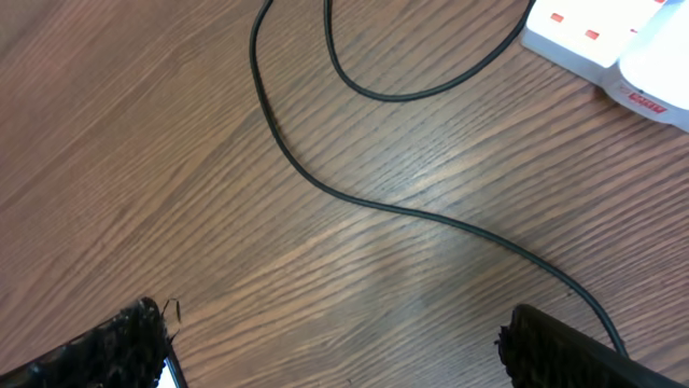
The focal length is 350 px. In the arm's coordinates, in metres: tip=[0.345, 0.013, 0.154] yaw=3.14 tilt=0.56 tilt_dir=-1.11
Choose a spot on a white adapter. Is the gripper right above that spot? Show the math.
White adapter: at (616, 41)
Spot straight below the gripper: (404, 255)
Error right in the image ≈ 0.127 m
Error up in the image ≈ 0.130 m
Image right, in the arm's axes = (cos(yaw), sin(yaw)) = (cos(3.14), sin(3.14)) = (-1.000, 0.002)
Image up, in the arm's axes = (-sin(yaw), cos(yaw)) = (-0.002, -1.000)
Move = error right * image right + error up * image up = 0.127 * (-1.000, 0.002) + 0.130 * (-0.002, -1.000) = (-0.127, -0.130) m
New position = tip + move = (0.345, 0.013) + (-0.127, -0.130) = (0.218, -0.117) m
Distance to move = sqrt((-0.127)^2 + (-0.130)^2) = 0.182 m
Lined up (within 0.02 m)? 0.182 >= 0.02, so no
